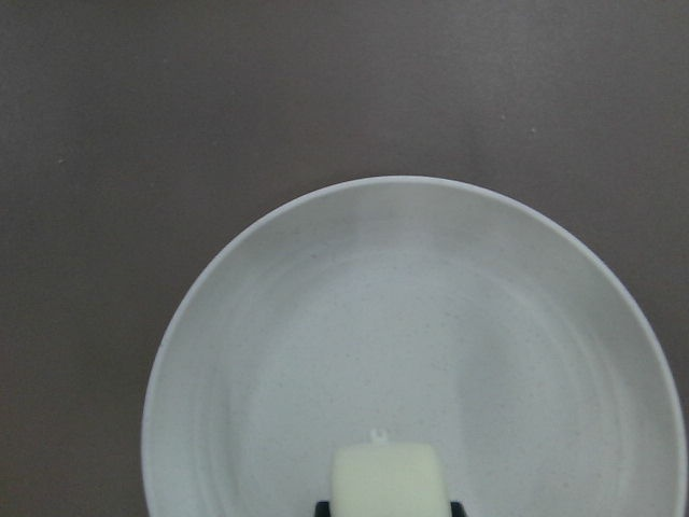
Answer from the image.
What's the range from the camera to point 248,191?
9.0 inches.
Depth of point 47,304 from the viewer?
9.1 inches.
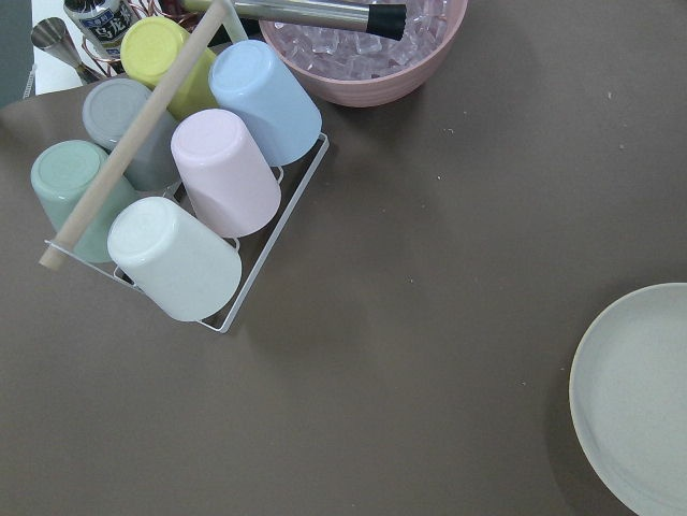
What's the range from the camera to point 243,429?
17.9 inches.
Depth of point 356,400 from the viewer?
17.7 inches.
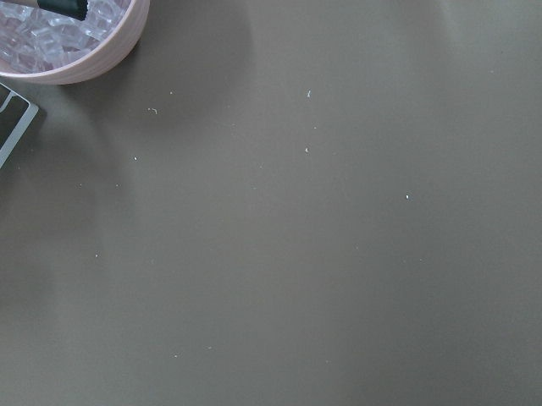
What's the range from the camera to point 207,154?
16.3 inches.
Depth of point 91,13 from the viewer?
14.6 inches.
